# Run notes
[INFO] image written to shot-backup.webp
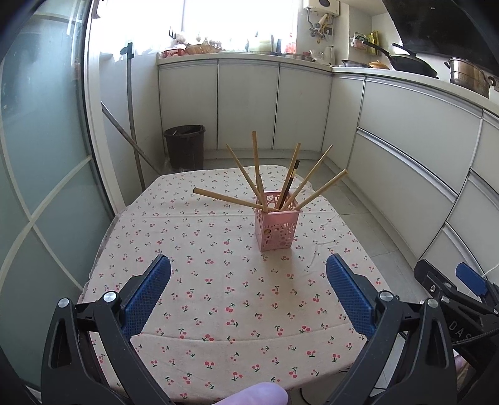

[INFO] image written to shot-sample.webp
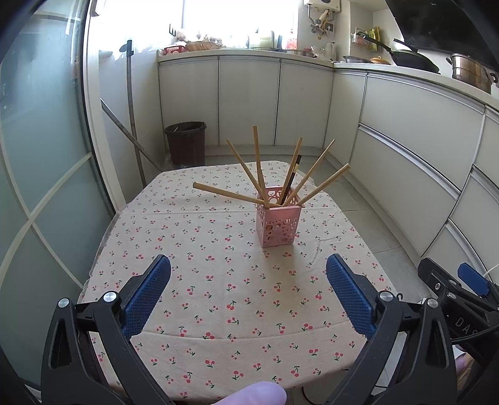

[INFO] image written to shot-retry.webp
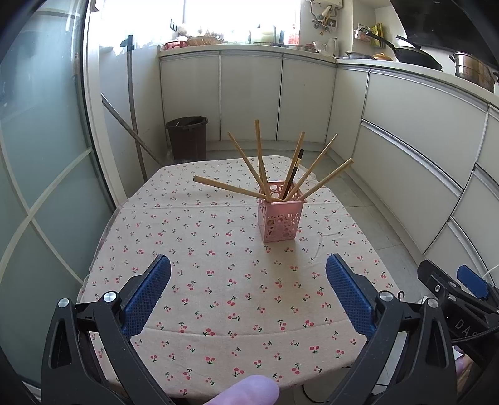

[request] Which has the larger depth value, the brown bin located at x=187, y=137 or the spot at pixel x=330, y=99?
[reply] I think the spot at pixel x=330, y=99.
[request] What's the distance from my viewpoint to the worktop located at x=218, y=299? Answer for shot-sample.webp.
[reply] It's about 29cm away.
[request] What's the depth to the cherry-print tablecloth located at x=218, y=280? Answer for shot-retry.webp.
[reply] Looks like 31cm.
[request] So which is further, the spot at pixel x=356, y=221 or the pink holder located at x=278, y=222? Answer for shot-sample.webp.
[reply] The spot at pixel x=356, y=221, by depth.
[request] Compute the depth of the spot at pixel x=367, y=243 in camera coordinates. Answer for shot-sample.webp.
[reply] Estimated at 74cm.
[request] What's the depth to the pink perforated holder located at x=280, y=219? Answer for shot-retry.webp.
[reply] It's roughly 35cm from the lens.
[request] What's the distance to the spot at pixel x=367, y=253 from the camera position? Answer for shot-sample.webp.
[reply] Roughly 37cm.
